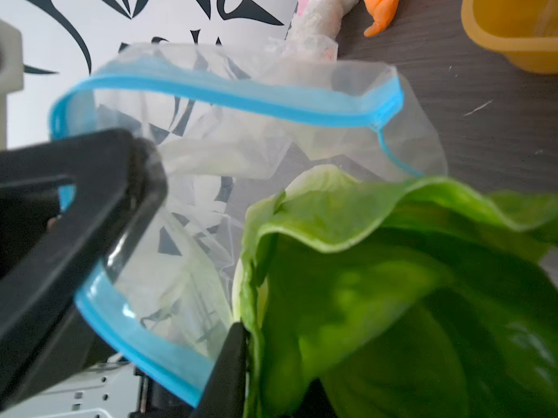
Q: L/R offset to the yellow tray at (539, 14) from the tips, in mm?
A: 217 mm to the right
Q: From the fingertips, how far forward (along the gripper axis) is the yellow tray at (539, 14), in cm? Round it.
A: Approx. 20 cm
